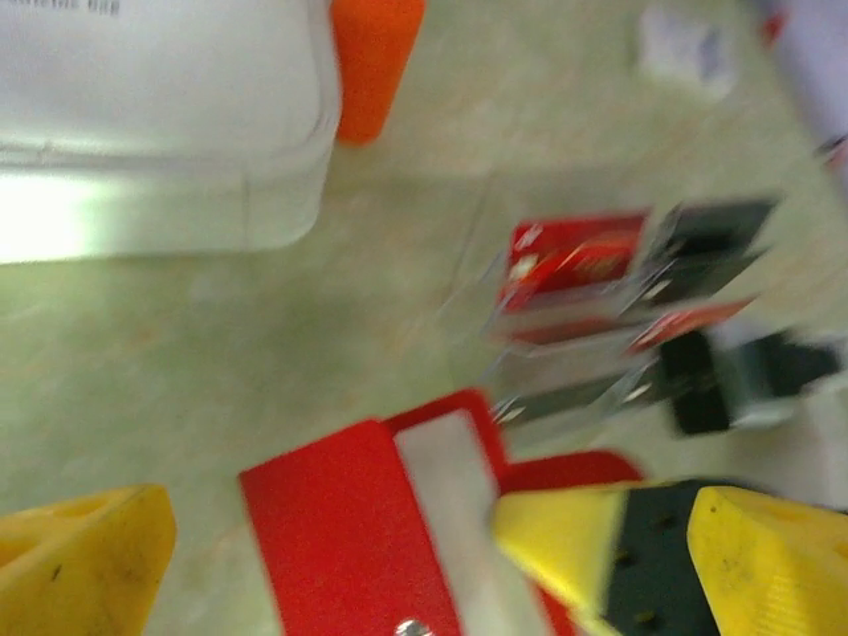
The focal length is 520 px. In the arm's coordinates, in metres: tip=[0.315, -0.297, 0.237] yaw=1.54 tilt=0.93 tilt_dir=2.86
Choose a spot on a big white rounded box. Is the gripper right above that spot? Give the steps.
Big white rounded box: at (168, 126)
Going straight down, the gripper lands at: (361, 494)
Error right in the image ≈ -0.088 m
Error up in the image ≈ 0.162 m
Image right, in the arm's axes = (cos(yaw), sin(yaw)) = (cos(1.54), sin(1.54)) = (0.031, 1.000)
Image up, in the arm's axes = (-sin(yaw), cos(yaw)) = (-1.000, 0.031)
Move = error right × image right + error up × image up = -0.088 × (0.031, 1.000) + 0.162 × (-1.000, 0.031) = (-0.165, -0.083) m
Target = tip + move = (0.315, -0.297) + (-0.165, -0.083) = (0.150, -0.380) m
Distance to move = √((-0.165)² + (-0.083)²) = 0.185 m
Lined up (within 0.02 m)? 0.185 ≥ 0.02, so no
